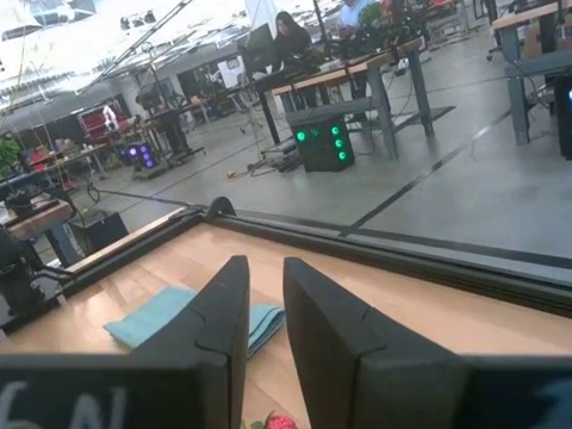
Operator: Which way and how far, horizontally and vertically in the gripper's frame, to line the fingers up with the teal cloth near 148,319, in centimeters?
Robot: 12.1 left, 25.0 down
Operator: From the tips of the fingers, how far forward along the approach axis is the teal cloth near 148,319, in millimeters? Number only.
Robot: 322
